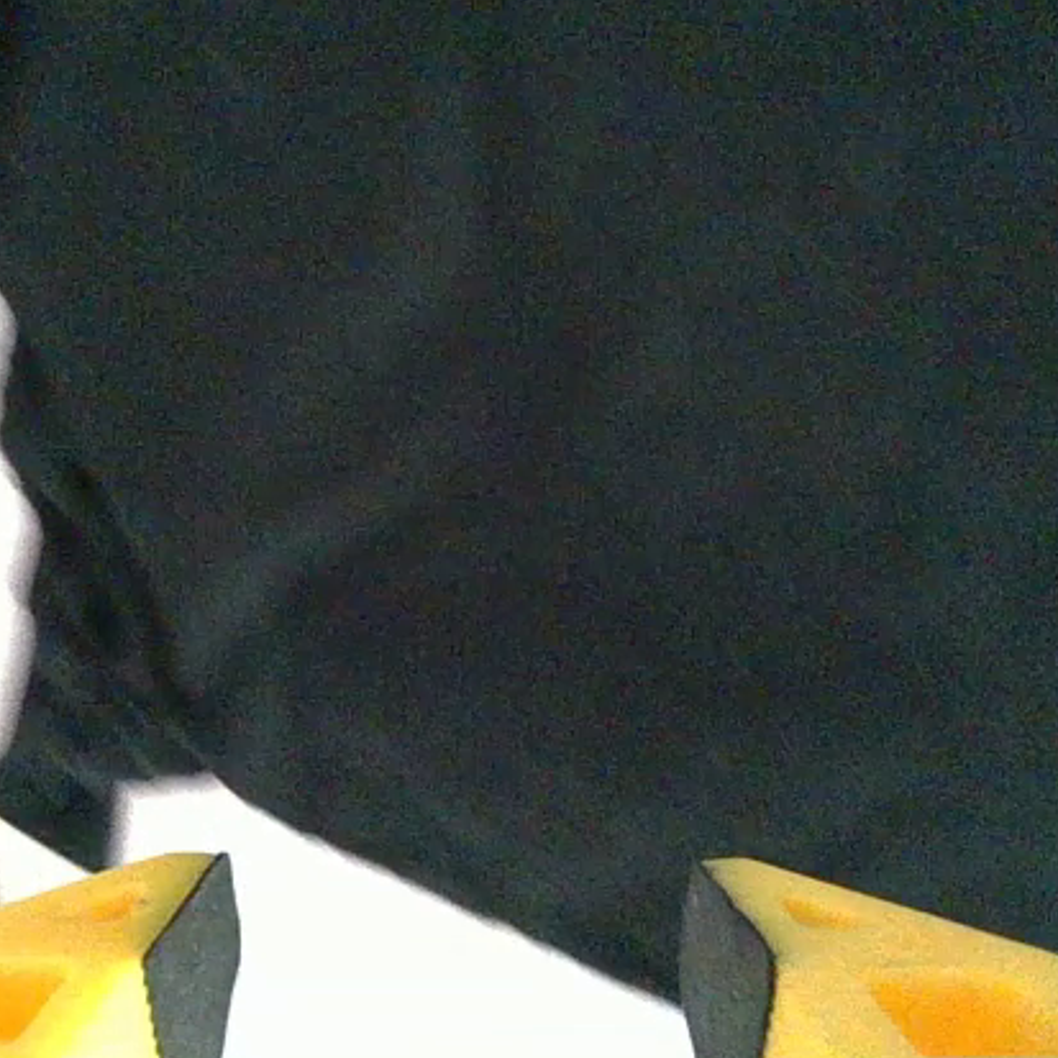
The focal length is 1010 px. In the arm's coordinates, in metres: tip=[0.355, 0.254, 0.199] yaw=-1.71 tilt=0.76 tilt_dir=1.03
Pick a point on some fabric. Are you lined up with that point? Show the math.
Fabric: at (636, 403)
Spot straight below the gripper: (981, 580)
Offset right in the image ≈ -0.090 m
Offset up in the image ≈ 0.035 m
Image right, in the arm's axes = (cos(yaw), sin(yaw)) = (cos(-1.71), sin(-1.71)) = (-0.139, -0.990)
Image up, in the arm's axes = (-sin(yaw), cos(yaw)) = (0.990, -0.139)
Move = offset right × image right + offset up × image up = -0.090 × (-0.139, -0.990) + 0.035 × (0.990, -0.139) = (0.047, 0.084) m
Target = tip + move = (0.355, 0.254) + (0.047, 0.084) = (0.402, 0.338) m
Distance to move = √(0.047² + 0.084²) = 0.096 m
Lined up (within 0.02 m)? 0.096 ≥ 0.02, so no
